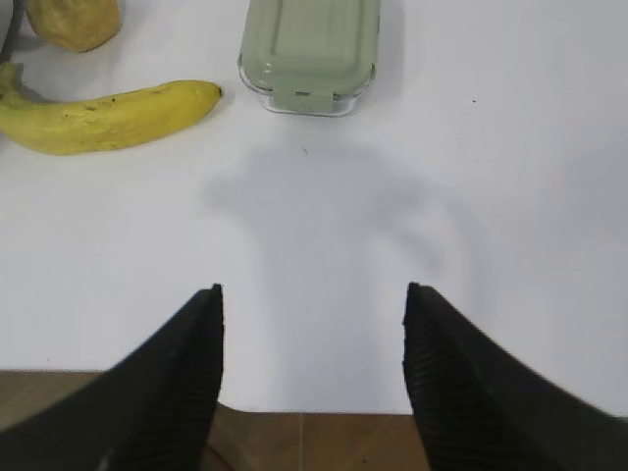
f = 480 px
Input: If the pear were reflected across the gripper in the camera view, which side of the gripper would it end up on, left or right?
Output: Right.
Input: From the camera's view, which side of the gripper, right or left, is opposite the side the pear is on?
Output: Right.
